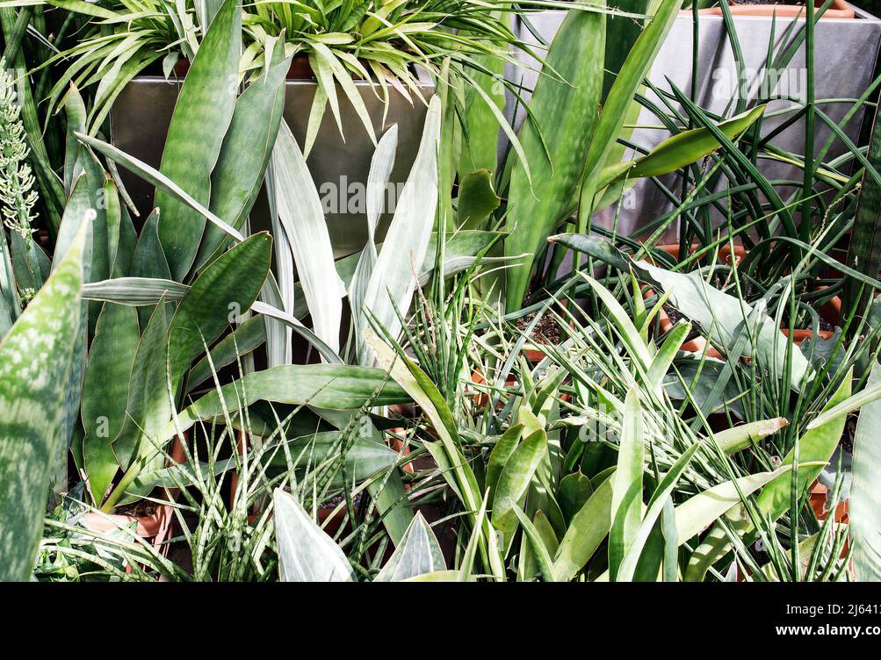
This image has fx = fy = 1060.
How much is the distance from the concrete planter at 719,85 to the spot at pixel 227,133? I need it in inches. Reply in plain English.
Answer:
Roughly 22.5 inches.
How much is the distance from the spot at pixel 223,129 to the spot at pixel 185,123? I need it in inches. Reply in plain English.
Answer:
Roughly 1.2 inches.
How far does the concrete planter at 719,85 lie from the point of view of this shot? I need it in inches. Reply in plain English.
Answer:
The camera is 44.7 inches from the concrete planter at 719,85.
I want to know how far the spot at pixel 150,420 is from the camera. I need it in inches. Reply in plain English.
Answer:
32.4 inches from the camera.
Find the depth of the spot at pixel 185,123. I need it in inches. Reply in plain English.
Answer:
The camera is 32.3 inches from the spot at pixel 185,123.
